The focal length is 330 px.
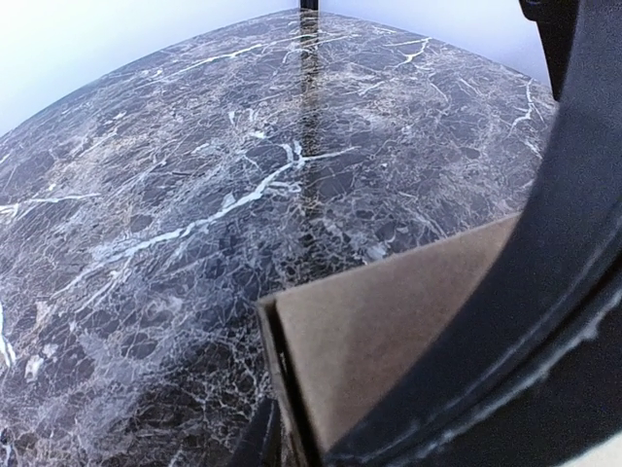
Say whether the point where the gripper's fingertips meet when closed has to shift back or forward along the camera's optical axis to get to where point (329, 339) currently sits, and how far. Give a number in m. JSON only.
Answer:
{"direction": "back", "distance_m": 0.038}

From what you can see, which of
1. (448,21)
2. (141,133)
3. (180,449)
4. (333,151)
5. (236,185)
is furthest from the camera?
(448,21)

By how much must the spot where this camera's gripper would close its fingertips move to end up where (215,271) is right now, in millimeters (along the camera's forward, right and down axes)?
(80, -49, -35)

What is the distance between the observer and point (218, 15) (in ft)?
1.635

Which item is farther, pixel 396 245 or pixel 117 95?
pixel 117 95

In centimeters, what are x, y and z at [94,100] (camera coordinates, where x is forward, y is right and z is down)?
(32.8, -25.2, -16.3)

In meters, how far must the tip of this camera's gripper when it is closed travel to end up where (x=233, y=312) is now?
0.075

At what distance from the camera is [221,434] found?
119 millimetres

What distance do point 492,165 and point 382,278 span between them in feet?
0.730

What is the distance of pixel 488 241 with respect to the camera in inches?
2.50

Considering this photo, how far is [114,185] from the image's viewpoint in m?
0.221

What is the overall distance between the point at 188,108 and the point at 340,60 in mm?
189

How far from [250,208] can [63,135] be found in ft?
0.828

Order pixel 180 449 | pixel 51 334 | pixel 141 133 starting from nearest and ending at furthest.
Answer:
pixel 180 449 → pixel 51 334 → pixel 141 133

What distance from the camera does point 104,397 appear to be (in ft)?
0.412

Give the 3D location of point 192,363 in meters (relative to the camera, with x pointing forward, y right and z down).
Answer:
(0.140, -0.050, 0.058)

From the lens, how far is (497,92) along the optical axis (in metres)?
0.318

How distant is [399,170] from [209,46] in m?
0.361

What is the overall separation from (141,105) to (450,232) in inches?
12.28

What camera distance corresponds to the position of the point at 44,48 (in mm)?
314

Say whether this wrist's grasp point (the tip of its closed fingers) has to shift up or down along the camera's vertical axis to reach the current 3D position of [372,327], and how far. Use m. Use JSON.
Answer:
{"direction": "up", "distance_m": 0.038}

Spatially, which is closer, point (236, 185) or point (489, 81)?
point (236, 185)

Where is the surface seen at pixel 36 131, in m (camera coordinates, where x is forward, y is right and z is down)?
(0.297, -0.318, -0.123)

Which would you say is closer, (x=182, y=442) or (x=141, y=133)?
(x=182, y=442)

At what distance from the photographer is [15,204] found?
21.5cm

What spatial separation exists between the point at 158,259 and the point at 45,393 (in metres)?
0.101

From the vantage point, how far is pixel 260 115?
27.4cm
